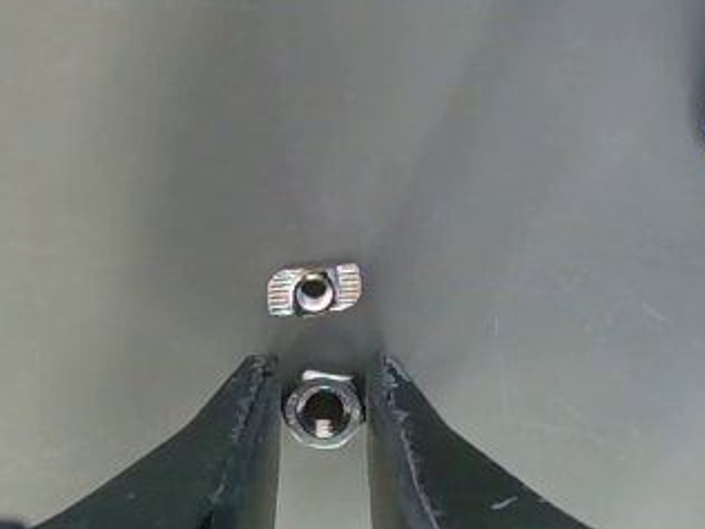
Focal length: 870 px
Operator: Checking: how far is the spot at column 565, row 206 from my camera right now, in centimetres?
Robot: It's about 14.5 centimetres away.
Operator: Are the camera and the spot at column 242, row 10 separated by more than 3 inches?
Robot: yes
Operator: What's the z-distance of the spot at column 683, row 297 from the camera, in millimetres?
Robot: Depth: 149 millimetres.
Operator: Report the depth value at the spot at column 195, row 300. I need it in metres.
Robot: Roughly 0.147 metres from the viewpoint.
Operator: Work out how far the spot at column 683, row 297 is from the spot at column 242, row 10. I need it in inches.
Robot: approx 3.4 inches
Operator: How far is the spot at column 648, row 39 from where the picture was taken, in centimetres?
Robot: Depth: 13.8 centimetres.
